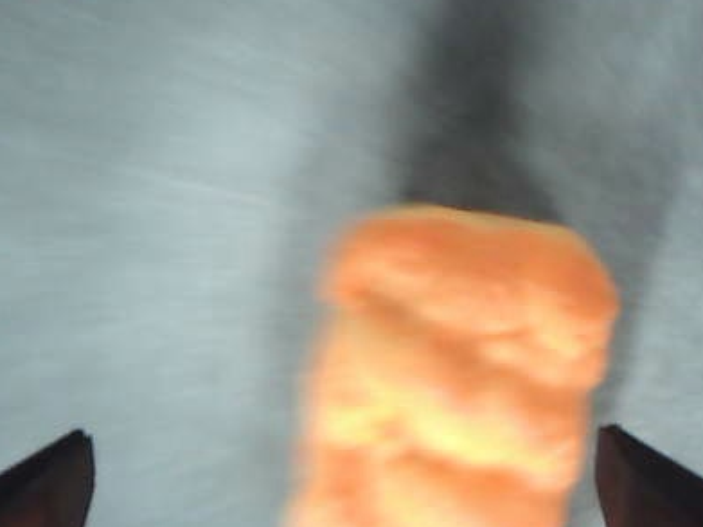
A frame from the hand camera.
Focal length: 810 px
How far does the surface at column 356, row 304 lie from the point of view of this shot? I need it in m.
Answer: 0.145 meters
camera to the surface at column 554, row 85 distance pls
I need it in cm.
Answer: 17.6 centimeters
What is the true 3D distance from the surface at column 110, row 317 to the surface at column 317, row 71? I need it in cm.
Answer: 8.5 centimeters
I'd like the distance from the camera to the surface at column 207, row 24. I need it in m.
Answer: 0.191 meters
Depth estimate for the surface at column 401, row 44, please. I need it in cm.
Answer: 18.2 centimeters
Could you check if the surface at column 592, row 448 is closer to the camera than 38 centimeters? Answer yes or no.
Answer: yes
